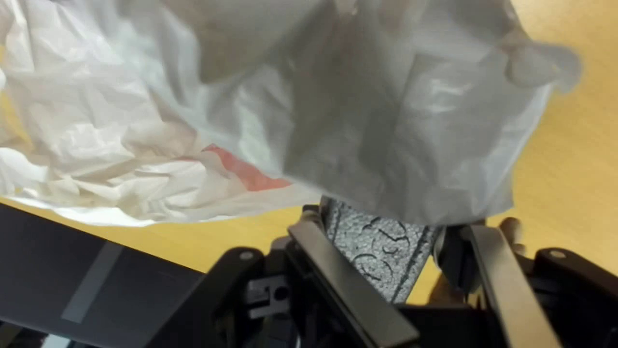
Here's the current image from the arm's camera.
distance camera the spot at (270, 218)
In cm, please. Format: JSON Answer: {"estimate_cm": 53.6}
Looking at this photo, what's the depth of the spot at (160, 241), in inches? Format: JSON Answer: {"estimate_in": 25.7}
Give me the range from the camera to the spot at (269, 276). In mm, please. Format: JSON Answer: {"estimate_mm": 112}
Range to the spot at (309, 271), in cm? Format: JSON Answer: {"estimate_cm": 10.6}
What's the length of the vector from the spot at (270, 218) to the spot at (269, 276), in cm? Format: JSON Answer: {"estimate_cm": 42.7}
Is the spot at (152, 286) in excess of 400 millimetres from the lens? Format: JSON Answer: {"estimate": true}
